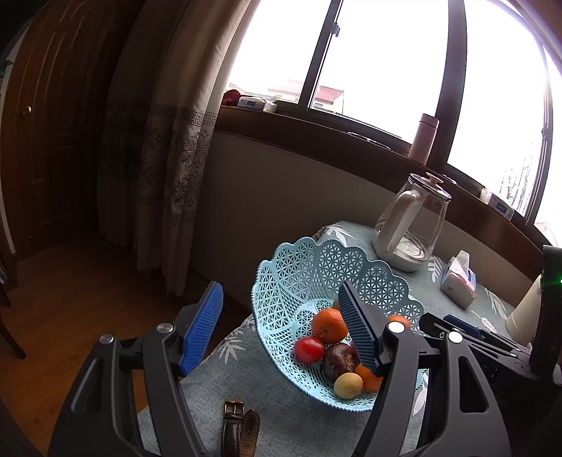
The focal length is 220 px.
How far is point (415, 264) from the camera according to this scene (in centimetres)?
39.2

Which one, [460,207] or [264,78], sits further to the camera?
[264,78]

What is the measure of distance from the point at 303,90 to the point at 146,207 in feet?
2.735

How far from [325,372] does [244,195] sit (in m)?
0.733

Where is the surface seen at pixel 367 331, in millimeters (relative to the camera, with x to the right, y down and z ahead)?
(36, 41, 76)

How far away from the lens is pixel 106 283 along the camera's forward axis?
88.3 cm

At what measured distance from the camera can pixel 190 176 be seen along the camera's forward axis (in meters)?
0.764

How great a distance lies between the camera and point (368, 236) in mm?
498

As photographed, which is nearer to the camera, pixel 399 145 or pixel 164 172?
pixel 399 145

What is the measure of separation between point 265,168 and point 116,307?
38.08 inches

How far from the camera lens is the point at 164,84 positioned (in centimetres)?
63.7

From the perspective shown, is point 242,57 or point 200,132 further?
point 242,57

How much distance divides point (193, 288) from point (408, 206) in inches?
41.97

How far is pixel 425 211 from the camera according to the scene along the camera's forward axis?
0.358 metres

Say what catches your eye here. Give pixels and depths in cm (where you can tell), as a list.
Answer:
- blue basket [302,267]: 26.6 cm
- watch strap [239,429]
- wood floor [70,302]
- dark brown fruit [340,357]: 16.6 cm

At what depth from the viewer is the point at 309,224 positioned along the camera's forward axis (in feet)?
2.414

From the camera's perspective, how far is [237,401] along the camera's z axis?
0.433 feet

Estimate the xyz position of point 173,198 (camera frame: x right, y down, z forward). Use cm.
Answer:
(-41.2, -12.4, 76.8)
